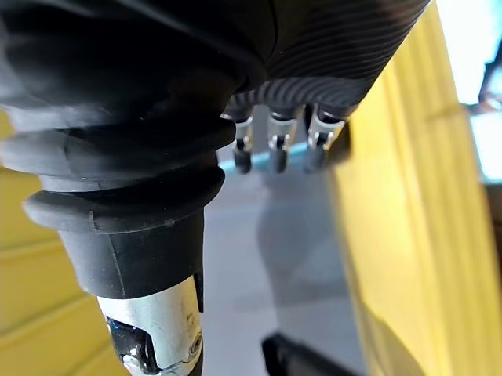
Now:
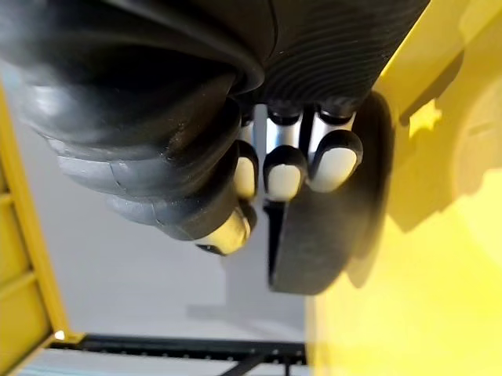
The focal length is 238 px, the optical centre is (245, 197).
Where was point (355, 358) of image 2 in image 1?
out of view
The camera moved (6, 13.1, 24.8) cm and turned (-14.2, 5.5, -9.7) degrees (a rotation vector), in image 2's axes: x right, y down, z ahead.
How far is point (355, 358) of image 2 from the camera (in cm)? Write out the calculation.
Match in image 1: out of view, so can't triangulate
Depth by eye ≈ 17.5 cm
